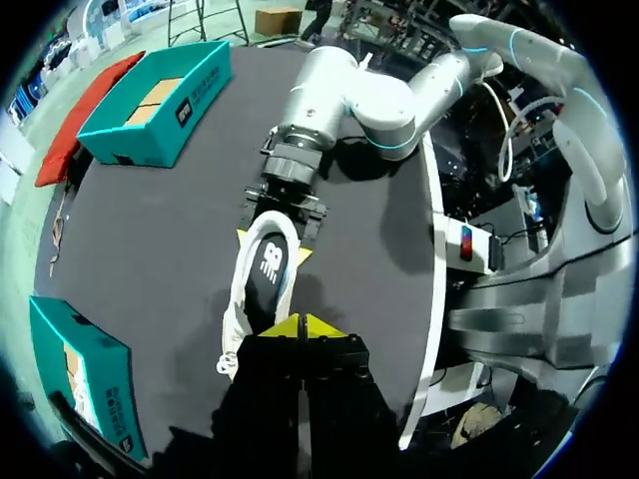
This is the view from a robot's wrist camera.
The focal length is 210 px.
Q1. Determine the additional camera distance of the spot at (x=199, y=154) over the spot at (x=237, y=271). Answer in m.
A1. 0.113

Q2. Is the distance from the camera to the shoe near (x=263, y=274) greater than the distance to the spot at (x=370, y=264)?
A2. no

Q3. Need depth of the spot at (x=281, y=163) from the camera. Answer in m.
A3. 0.237

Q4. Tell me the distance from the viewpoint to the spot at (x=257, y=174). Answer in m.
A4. 0.401

